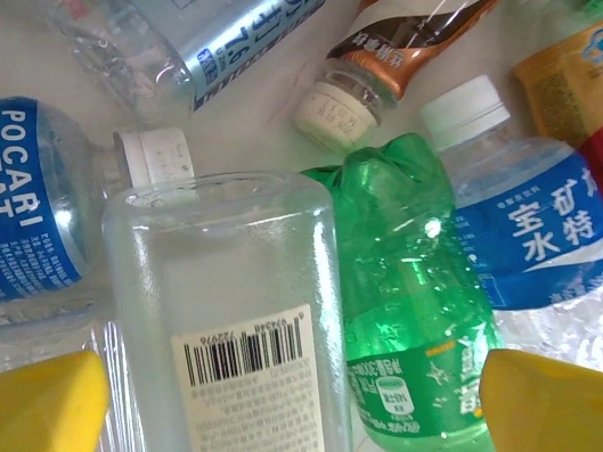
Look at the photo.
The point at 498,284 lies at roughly 17.7 centimeters from the camera.
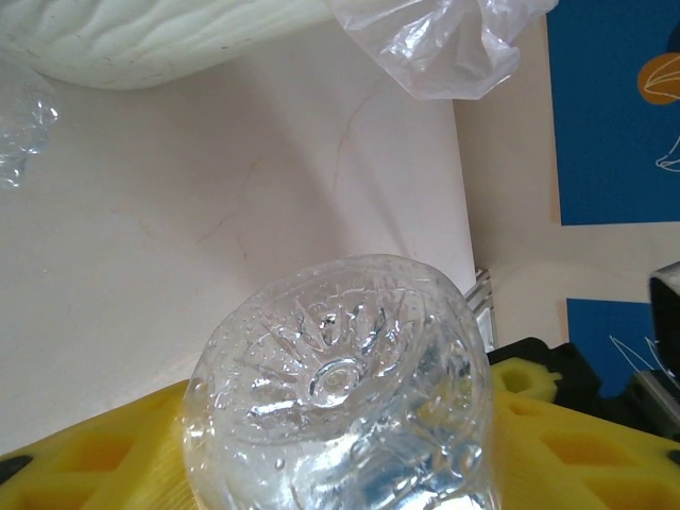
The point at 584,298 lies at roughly 67.2 centimeters from the camera.
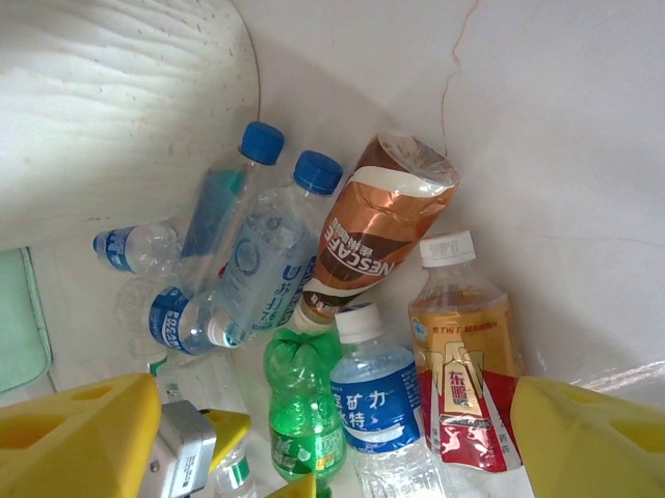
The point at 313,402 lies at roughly 30.1 centimeters from the camera.
